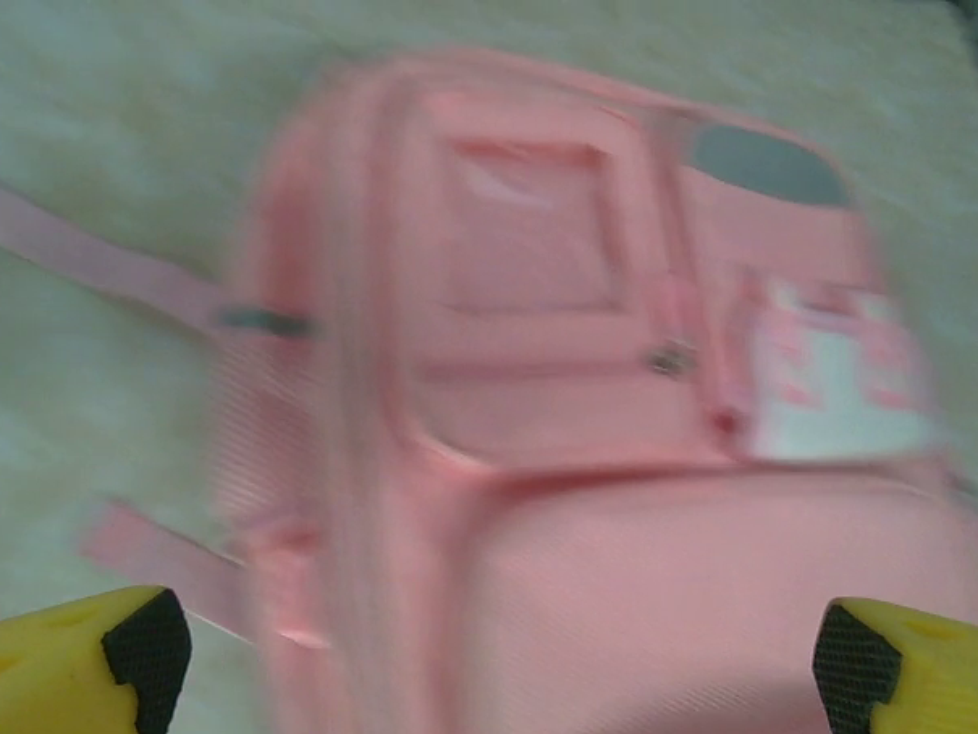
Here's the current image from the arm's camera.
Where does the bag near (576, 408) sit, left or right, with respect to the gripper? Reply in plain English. The bag near (576, 408) lies to the gripper's right.
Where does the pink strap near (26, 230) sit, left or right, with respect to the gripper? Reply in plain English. The pink strap near (26, 230) lies to the gripper's left.
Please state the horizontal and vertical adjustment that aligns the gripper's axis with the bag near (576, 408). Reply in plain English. To line the gripper up with the bag near (576, 408) in its own frame, it should move 27 millimeters to the right and 33 millimeters down.
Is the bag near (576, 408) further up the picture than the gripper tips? Yes.
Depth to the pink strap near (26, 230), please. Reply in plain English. Measured from the camera, the pink strap near (26, 230) is 308 millimeters away.
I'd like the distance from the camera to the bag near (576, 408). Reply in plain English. In camera coordinates, the bag near (576, 408) has a depth of 228 millimeters.
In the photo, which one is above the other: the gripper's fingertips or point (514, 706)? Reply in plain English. In the photo, the gripper's fingertips are above point (514, 706).
